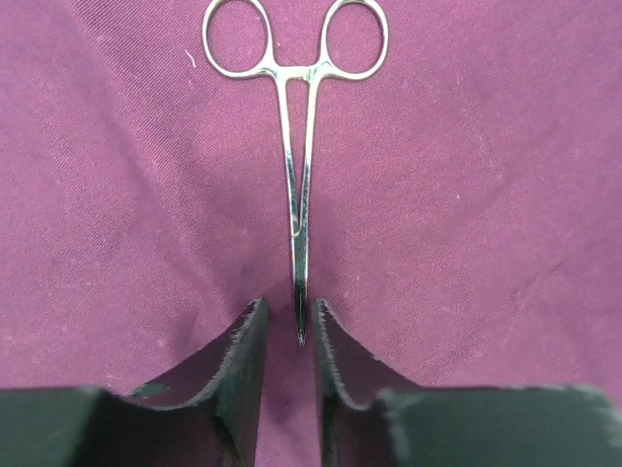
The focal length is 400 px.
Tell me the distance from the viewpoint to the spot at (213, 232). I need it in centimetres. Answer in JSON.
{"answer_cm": 14.4}
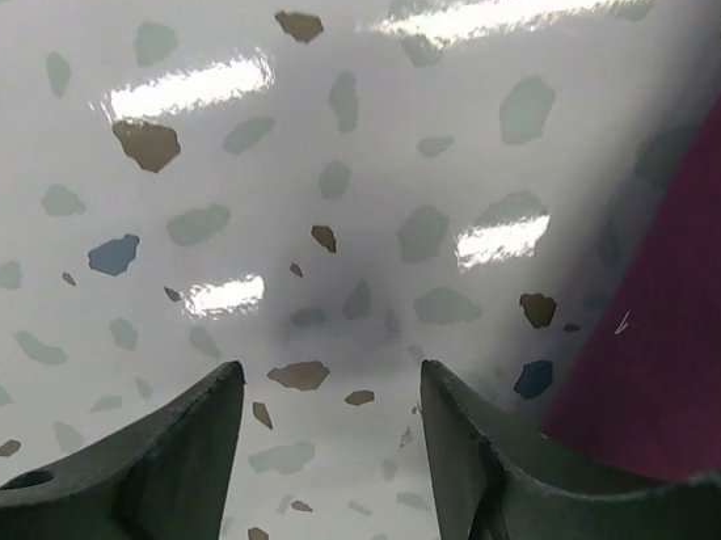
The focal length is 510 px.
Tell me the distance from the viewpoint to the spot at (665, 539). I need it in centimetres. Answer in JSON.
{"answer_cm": 4.0}
